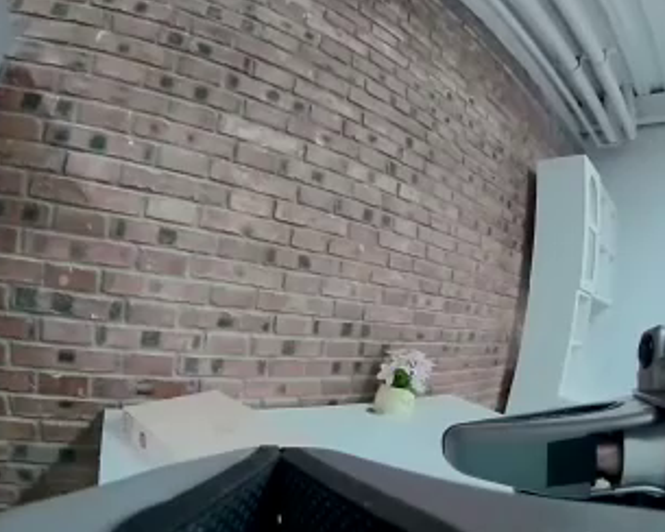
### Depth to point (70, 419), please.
around 51.9 cm

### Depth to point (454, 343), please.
around 131.2 cm

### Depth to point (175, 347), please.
around 66.5 cm

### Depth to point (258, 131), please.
around 77.4 cm

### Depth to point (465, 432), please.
around 16.3 cm

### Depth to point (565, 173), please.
around 153.1 cm

